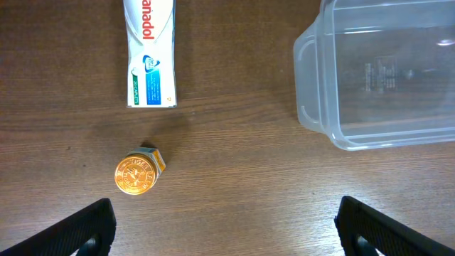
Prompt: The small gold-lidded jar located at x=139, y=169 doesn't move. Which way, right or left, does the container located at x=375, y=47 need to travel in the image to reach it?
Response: left

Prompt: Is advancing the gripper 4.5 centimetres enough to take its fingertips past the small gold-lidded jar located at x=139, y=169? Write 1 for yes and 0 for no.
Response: 0

